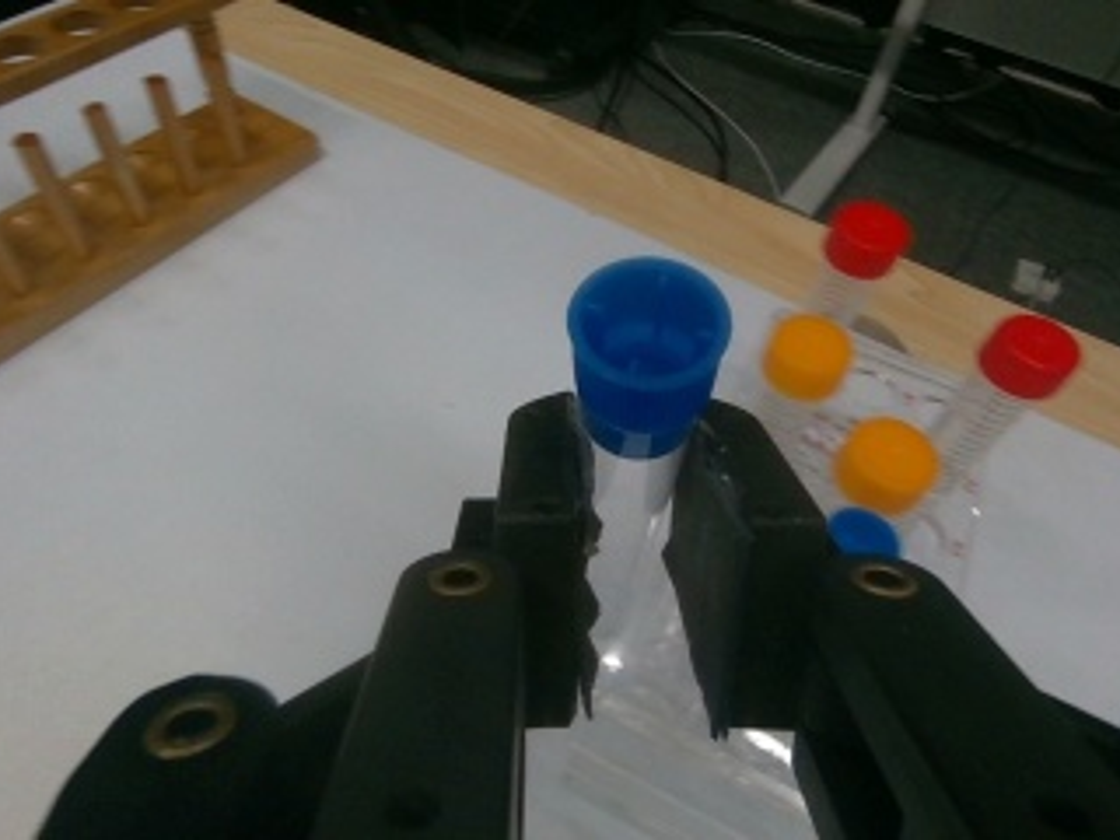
Someone behind the camera has a finger on the red cap at (1030,351). Should I tell them to slide it left or right to reach the blue cap at (649,306)? Answer: Left
If the robot visits the red cap at (1030,351) first and then the blue cap at (649,306), which way does it travel between them, right or left? Answer: Left
If the blue cap at (649,306) and the red cap at (1030,351) were slid sideways until both sat on one line of sight from the camera, which would block the view of the other, the blue cap at (649,306) or the red cap at (1030,351)? Answer: The blue cap
